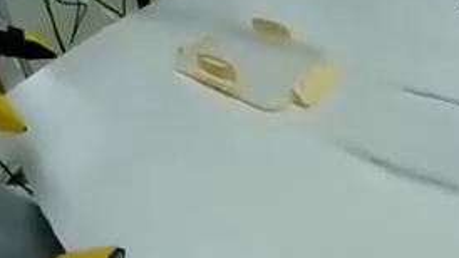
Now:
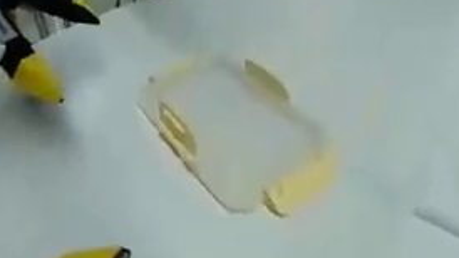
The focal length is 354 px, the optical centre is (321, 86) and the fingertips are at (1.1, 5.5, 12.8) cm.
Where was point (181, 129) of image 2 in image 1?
[222, 65]
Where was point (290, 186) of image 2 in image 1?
[309, 84]
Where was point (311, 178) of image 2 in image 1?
[323, 78]
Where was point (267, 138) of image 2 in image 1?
[282, 63]
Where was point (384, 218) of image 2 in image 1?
[381, 95]
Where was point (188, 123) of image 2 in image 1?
[226, 59]
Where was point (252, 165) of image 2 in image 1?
[276, 79]
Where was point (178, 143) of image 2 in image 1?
[217, 79]
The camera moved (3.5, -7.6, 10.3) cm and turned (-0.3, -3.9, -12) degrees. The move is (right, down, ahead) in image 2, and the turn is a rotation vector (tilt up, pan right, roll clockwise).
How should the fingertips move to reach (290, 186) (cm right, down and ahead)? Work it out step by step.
Same point in image 1: (309, 84)
Lens distortion: small
Without the rotation = (309, 84) rotated by (0.3, 3.9, 12) degrees = (334, 82)
Disparity in y = 82 − 186 = -104 px
Pixels from centre = 82 − 86 = -4 px
Depth = (focal length × move down − pixels from centre × move ahead) / disparity = (354 × (-7.6) − (-4) × 10.3) / (-104) = (-2690.4 − (-41.2)) / (-104) = -2649.2 / (-104) = 25.5 cm
Right of the camera ≈ -2.3 cm
Down from the camera ≈ 7.5 cm
From the fingertips = (right, down, depth) − fingertips = (-2.3, 7.5, 25.5) − (1.1, 5.5, 12.8) = (-3.4, 2.0, 12.7) cm
If I closed now, would that point be between the fingertips? no
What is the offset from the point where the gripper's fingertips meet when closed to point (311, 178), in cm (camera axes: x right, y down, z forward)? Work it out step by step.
Same point in image 1: (323, 78)
Lens distortion: small
Without the rotation = (323, 78) rotated by (0.3, 3.9, 12) degrees = (349, 79)
Disparity in y = 79 − 178 = -99 px
Pixels from centre = 79 − 86 = -7 px
Depth = (focal length × move down − pixels from centre × move ahead) / disparity = (354 × (-7.6) − (-7) × 10.3) / (-99) = (-2690.4 − (-72.1)) / (-99) = -2618.3 / (-99) = 26.4 cm
Right of the camera ≈ -0.8 cm
Down from the camera ≈ 7.1 cm
From the fingertips = (right, down, depth) − fingertips = (-0.8, 7.1, 26.4) − (1.1, 5.5, 12.8) = (-1.9, 1.6, 13.6) cm
If I closed now, would that point be between the fingertips? no
